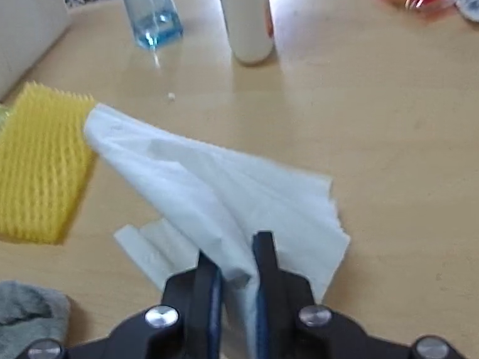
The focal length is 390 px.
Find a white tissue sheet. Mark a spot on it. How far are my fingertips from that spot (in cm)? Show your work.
Where the fingertips would meet: pixel (239, 249), depth ~ 12.9 cm
White tissue sheet: pixel (212, 196), depth ~ 12.0 cm
Forward = object depth - fingertip depth = 12.0 - 12.9 = -0.9 cm
Right of the fingertips ~ -0.9 cm
Down from the fingertips ~ -2.0 cm
Total distance = sqrt(forward**2 + right**2 + down**2) = sqrt((-0.9)**2 + (-0.9)**2 + (-2.0)**2) = 2.4 cm
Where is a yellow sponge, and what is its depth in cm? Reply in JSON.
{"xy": [34, 172], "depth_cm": 22.4}
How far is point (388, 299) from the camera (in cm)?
15.1
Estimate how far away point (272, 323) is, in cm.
7.8
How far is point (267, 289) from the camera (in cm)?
8.9
